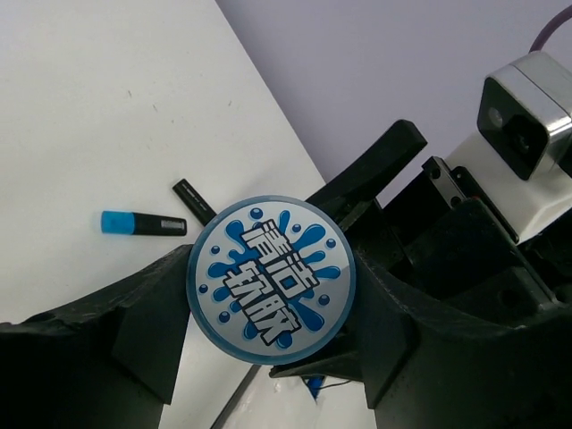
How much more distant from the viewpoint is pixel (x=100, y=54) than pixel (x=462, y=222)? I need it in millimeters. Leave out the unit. 295
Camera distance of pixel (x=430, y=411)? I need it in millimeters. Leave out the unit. 67
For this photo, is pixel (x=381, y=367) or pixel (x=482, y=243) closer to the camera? pixel (x=381, y=367)
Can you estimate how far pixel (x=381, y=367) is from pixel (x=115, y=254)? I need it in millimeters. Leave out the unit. 377
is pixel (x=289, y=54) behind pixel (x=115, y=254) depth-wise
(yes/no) Yes.
